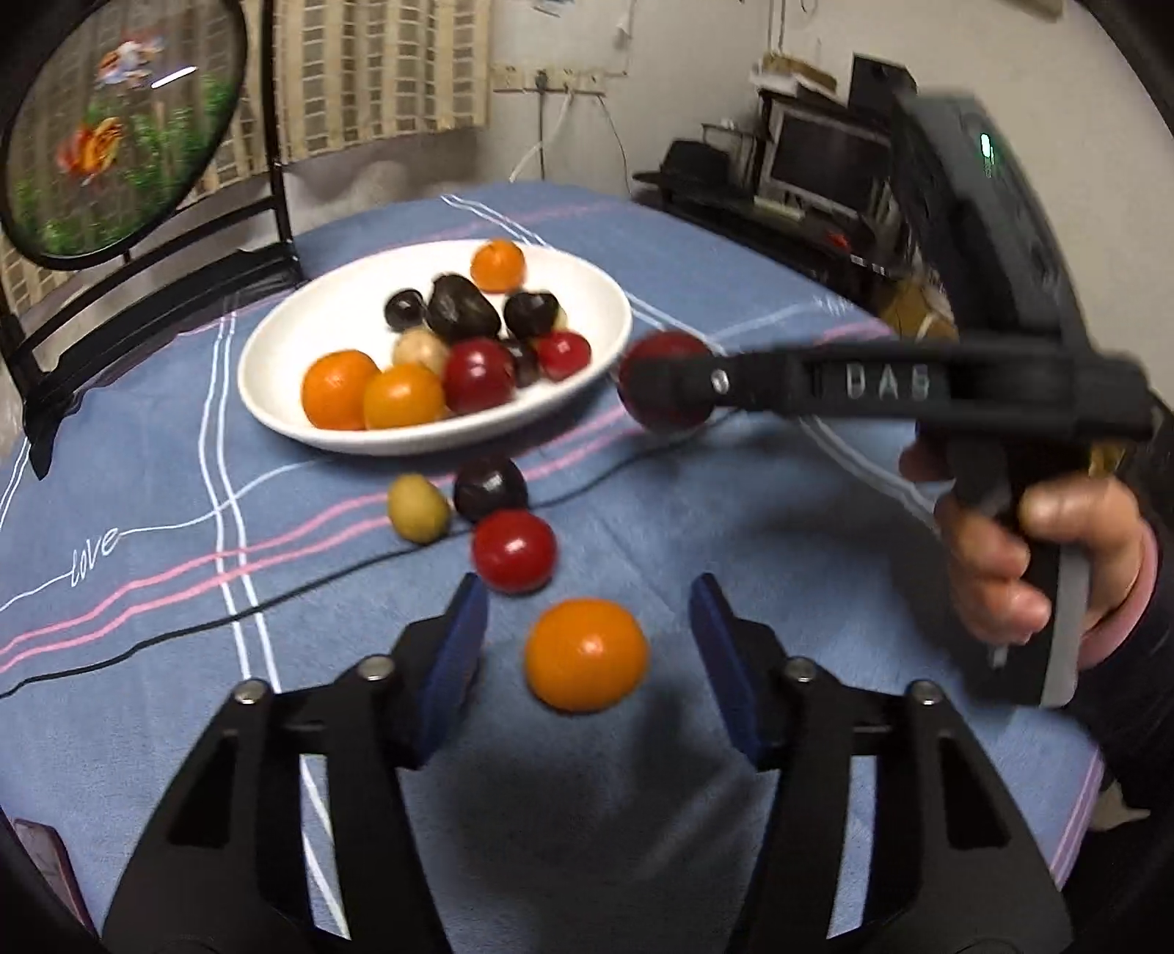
Input: For a loop over y counting down from height-1 in top-left-origin pixel coordinates, which is reached first, the small orange seen at [585, 653] or the yellow fruit seen at [418, 508]?
Output: the small orange
Input: Pulled directly away from the camera, would the dark plum lead the way ahead of the small orange seen at [585, 653]?
Output: yes
